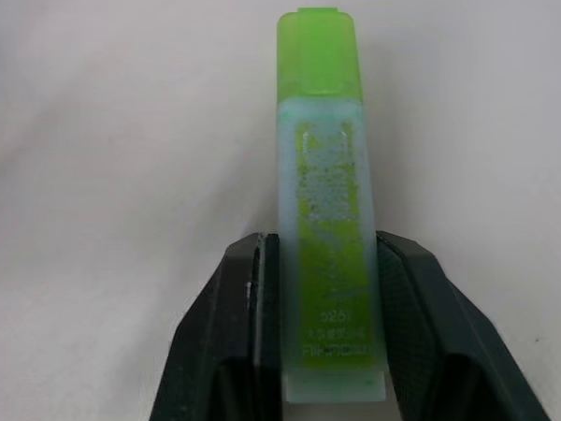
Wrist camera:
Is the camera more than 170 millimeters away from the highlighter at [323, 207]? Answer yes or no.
no

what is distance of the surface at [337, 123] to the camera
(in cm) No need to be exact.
~9 centimeters

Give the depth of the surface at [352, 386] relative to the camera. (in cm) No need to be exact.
~8 centimeters

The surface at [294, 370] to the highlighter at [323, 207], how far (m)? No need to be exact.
~0.04 meters

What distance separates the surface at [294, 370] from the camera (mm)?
~77 millimeters

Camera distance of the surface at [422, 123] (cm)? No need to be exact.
~11 centimeters

